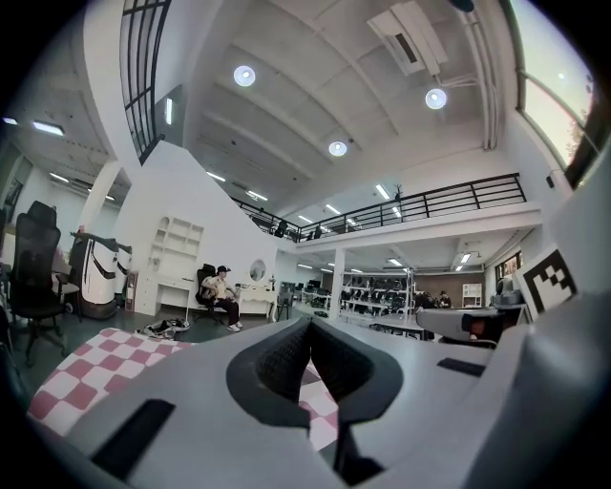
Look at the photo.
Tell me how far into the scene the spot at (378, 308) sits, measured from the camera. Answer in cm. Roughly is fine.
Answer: 358 centimeters
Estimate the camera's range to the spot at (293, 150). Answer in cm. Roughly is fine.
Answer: 510 centimeters
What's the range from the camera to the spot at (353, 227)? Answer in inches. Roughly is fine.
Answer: 190 inches
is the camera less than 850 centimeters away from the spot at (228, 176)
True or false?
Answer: true
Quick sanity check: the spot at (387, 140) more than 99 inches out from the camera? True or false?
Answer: true
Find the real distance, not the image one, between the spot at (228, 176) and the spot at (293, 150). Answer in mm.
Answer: 3677 millimeters
